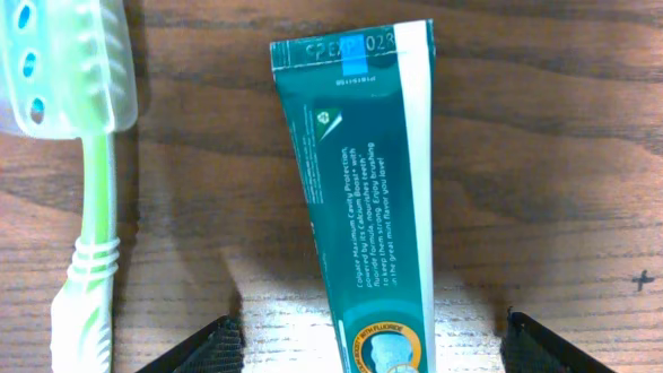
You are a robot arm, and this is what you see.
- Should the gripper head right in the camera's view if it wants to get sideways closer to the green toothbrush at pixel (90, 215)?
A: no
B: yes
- A
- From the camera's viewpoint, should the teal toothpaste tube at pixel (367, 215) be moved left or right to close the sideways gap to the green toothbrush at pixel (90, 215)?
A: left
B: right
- A
